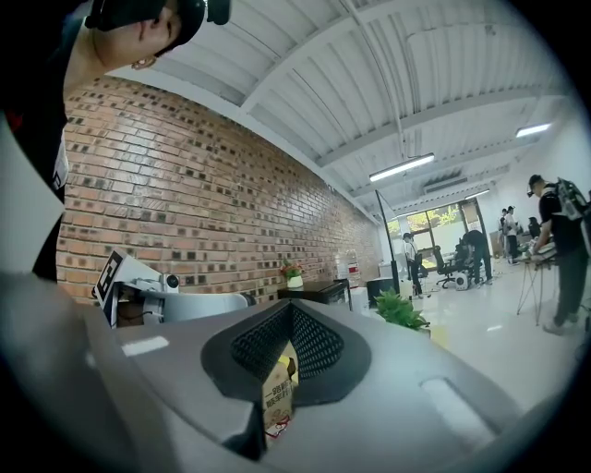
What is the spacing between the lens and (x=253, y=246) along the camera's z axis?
927 millimetres

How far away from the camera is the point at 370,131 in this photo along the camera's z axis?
5.611 ft

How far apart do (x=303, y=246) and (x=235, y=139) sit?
113.9cm

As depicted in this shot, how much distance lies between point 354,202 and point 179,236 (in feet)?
11.560

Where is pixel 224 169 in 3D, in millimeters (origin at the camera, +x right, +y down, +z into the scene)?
(-487, -424, 868)

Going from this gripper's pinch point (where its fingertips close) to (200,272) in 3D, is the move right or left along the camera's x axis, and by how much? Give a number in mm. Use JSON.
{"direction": "left", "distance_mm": 483}

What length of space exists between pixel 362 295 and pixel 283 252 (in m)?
0.940

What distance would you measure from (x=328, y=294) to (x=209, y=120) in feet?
4.879

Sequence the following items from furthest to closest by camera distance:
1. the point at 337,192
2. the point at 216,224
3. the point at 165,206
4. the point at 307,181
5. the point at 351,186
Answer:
1. the point at 351,186
2. the point at 337,192
3. the point at 307,181
4. the point at 216,224
5. the point at 165,206

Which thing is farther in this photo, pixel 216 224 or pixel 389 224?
pixel 389 224

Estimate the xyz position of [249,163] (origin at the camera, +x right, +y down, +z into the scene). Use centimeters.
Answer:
(-37.1, -55.5, 105.6)

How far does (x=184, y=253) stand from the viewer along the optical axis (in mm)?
589

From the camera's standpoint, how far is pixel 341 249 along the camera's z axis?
202.8cm

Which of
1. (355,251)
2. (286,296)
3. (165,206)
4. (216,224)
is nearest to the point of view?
(165,206)

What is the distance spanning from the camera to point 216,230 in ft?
2.468

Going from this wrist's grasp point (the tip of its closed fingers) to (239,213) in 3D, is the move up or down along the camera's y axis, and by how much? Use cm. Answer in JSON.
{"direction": "up", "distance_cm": 16.4}

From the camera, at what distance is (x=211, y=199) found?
2.508 ft

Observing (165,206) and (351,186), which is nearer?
(165,206)

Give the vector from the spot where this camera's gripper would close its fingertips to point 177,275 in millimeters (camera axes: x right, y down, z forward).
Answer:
(-558, 167, 433)

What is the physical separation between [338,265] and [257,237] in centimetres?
97.0

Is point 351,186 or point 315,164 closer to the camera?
point 315,164

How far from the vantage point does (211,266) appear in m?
0.685

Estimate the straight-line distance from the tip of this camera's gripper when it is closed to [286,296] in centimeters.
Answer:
90.5

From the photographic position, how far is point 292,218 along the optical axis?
51.93 inches

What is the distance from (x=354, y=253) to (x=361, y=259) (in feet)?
5.181

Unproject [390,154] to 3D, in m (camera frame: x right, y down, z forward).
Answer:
(1.834, -1.456, 2.185)

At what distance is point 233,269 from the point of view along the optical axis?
77.6 cm
